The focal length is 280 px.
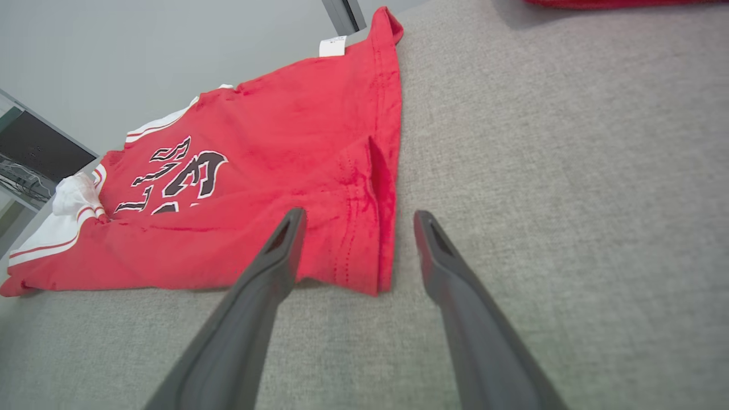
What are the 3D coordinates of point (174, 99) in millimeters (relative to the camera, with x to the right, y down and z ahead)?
(-525, -283, 771)

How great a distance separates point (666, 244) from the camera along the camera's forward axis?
0.094 m

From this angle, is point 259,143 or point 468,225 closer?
point 468,225

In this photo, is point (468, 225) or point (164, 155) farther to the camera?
point (164, 155)

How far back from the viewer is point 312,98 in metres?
0.233

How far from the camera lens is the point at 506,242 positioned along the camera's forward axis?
11.5 centimetres

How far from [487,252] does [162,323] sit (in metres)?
0.189

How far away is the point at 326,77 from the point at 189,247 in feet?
0.562

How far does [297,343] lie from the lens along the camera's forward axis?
0.126 meters

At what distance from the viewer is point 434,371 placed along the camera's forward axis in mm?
101

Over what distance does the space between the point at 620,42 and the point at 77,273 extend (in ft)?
1.367

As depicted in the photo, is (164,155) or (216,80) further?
(216,80)

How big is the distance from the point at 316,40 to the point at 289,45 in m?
0.065

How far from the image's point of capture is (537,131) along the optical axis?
13.7cm

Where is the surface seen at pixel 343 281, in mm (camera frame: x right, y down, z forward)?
(-9, 36, 126)

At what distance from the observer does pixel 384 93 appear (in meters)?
0.191

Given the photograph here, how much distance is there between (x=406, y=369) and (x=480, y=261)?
2.04 inches

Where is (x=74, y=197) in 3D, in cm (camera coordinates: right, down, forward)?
(-27.3, -0.3, 25.5)

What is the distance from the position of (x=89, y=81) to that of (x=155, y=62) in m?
0.242

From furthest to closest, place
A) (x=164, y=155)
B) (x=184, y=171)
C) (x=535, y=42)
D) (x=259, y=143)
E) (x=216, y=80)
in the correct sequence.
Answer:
(x=216, y=80) > (x=164, y=155) > (x=184, y=171) > (x=259, y=143) > (x=535, y=42)

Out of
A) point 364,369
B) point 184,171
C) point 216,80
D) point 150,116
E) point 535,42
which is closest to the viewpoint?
point 364,369

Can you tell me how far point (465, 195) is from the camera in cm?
13.2

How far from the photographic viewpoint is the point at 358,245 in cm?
12.6
